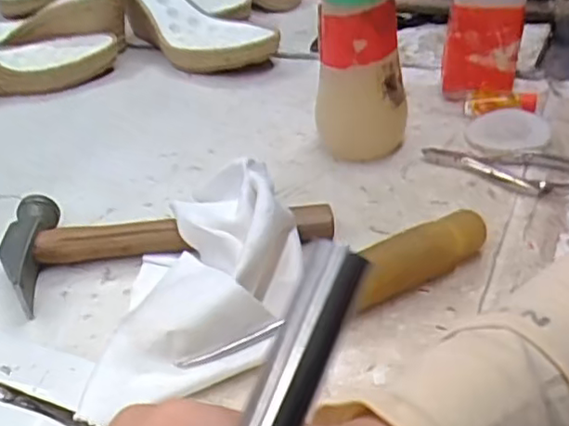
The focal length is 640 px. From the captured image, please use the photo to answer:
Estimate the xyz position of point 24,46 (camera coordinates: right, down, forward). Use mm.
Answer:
(-263, -168, 645)

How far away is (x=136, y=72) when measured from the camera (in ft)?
2.082

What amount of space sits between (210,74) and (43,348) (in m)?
0.350

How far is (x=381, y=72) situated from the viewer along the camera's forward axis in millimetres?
435

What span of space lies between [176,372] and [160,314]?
0.095ft

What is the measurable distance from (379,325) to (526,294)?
0.103 meters

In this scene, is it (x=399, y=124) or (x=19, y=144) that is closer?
(x=399, y=124)

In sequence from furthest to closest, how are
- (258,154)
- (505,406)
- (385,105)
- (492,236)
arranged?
(258,154) → (385,105) → (492,236) → (505,406)

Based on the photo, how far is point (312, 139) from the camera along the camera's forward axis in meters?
0.499

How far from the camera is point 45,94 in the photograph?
61.1 cm

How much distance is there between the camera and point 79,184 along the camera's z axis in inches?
18.79

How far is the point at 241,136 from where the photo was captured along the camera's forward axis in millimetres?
512

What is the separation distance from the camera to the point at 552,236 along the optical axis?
382 mm

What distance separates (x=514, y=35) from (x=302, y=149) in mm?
185

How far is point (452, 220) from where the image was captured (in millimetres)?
359

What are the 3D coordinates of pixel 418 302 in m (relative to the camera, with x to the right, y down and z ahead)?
(0.071, 0.048, 0.343)

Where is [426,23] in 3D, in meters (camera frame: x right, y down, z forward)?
(0.147, -0.196, 0.685)

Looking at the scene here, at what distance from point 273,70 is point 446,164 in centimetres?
22.5

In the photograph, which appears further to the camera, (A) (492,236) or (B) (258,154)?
(B) (258,154)

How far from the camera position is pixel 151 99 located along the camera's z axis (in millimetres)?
585

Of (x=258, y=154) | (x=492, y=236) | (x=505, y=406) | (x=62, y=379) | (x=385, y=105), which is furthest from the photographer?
(x=258, y=154)

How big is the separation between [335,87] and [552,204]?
15.8 cm

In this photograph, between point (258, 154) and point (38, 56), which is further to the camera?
point (38, 56)
